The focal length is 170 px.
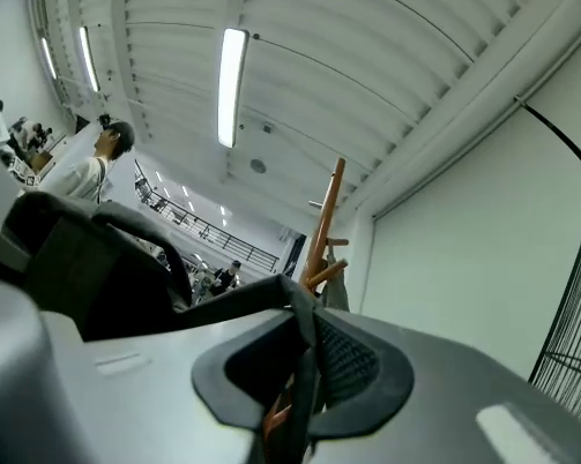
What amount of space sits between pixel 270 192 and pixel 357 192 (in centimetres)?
141.1

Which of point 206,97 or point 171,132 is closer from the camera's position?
point 206,97

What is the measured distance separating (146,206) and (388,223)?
899.8 cm

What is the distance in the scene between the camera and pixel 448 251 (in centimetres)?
83.6

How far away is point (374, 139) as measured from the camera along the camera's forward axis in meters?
1.469

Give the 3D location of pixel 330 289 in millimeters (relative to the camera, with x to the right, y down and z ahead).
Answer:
(74, 108, 311)

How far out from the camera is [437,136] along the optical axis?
970 millimetres

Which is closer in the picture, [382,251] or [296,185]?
[382,251]

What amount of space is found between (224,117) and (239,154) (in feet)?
2.823

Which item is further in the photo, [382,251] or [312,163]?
[312,163]

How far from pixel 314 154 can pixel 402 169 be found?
997 millimetres

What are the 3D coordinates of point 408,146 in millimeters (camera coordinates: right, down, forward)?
(1061, -782, 1266)

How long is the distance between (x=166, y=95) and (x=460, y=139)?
3413 mm

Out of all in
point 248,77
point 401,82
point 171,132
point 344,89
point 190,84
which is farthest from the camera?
point 171,132

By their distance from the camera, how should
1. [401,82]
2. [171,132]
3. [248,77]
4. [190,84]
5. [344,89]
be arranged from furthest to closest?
[171,132] > [190,84] > [248,77] > [344,89] > [401,82]

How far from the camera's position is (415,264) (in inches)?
42.42

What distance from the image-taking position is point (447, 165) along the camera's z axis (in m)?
1.023

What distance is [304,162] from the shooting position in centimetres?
206.3

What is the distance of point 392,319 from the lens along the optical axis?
1.058 m

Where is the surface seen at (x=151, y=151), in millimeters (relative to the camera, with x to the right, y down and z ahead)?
(-3008, -1664, 3023)

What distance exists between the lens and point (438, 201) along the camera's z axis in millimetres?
1051

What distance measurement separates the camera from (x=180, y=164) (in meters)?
2.986

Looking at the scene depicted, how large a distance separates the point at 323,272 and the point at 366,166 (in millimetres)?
1848
